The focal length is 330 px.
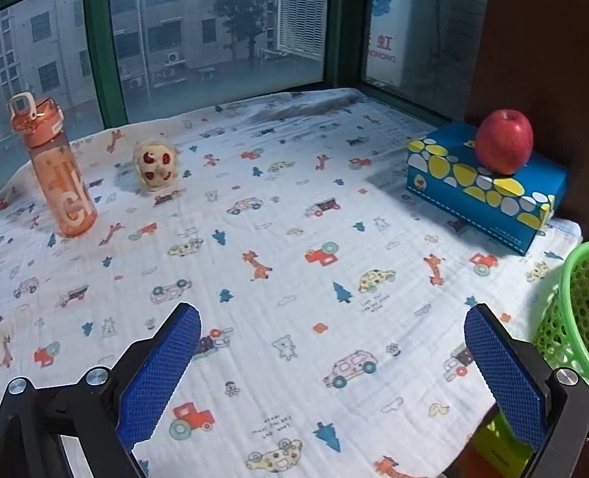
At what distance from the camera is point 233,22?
0.628 meters

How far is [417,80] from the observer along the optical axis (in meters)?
0.992

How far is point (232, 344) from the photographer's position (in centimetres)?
32.0

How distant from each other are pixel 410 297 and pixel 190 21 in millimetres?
682

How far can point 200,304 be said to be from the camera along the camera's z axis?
0.356 m

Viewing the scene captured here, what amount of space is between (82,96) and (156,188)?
29.4 cm

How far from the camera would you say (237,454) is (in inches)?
9.23

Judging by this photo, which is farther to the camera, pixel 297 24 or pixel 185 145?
pixel 297 24

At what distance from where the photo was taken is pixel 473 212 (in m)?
0.409

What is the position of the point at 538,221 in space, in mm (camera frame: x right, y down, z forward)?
(294, -17, 320)

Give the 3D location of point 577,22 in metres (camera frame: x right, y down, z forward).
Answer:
(0.388, -0.300, 0.252)

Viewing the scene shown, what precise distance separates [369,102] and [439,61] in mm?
465

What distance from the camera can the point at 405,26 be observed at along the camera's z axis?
0.860 m

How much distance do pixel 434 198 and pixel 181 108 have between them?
585 millimetres

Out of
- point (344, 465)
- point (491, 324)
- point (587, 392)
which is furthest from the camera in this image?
point (344, 465)

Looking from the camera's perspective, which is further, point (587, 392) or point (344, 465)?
point (344, 465)

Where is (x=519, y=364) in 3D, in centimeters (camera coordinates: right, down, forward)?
(5.8, 3.5, 6.8)

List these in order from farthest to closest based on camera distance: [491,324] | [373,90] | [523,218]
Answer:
[373,90], [523,218], [491,324]

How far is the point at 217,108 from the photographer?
0.718 metres

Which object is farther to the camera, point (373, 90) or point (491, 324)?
point (373, 90)

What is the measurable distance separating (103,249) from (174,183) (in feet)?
0.580

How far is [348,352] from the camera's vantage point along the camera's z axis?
30.6cm

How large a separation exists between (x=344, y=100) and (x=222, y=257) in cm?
56.7
